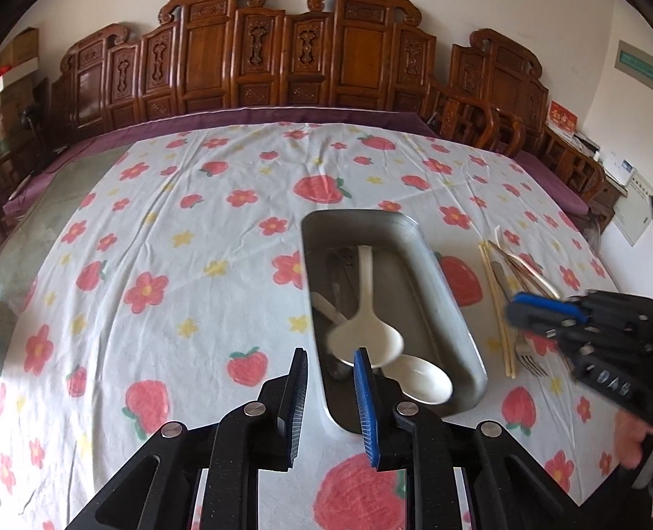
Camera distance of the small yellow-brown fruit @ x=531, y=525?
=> not in the image
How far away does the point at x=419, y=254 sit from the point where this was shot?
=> 268mm
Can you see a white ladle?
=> yes
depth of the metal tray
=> 224mm
